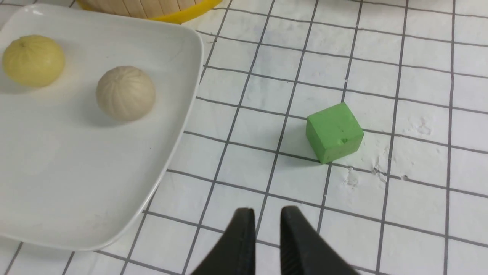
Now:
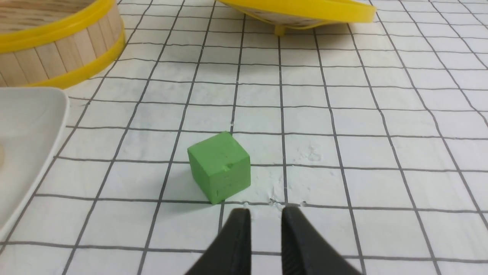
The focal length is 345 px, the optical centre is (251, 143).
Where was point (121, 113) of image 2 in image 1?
[244, 55]
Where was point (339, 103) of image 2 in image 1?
[464, 68]
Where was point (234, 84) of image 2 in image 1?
[353, 29]
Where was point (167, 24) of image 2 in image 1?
out of view
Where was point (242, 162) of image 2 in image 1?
[356, 138]
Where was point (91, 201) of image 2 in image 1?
[223, 144]
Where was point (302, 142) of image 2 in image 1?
[415, 111]
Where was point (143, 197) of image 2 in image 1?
[264, 147]
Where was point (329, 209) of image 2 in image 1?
[427, 187]
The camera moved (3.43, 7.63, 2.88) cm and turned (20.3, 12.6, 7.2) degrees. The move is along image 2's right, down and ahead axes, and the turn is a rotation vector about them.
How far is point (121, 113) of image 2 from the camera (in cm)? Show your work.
In image 1: (244, 55)
Lens distortion: small
Corrected for the turn = (244, 55) rotated by (-20.3, -12.6, -7.2) degrees = (164, 185)
Parallax in y = 185 − 113 = 72 px
Pixels from centre = 185 − 143 = 42 px
Depth = (focal length × move down − pixels from centre × move ahead) ÷ parallax = (345 × 7.63 − 42 × 2.88) ÷ 72 = (2632.35 − 120.96) ÷ 72 = 2511.39 ÷ 72 = 34.9 cm
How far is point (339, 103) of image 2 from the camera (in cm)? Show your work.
In image 1: (464, 68)
Lens distortion: small
Corrected for the turn = (464, 68) rotated by (-20.3, -12.6, -7.2) degrees = (364, 174)
Parallax in y = 174 − 103 = 71 px
Pixels from centre = 174 − 143 = 31 px
Depth = (focal length × move down − pixels from centre × move ahead) ÷ parallax = (345 × 7.63 − 31 × 2.88) ÷ 71 = (2632.35 − 89.28) ÷ 71 = 2543.07 ÷ 71 = 35.8 cm
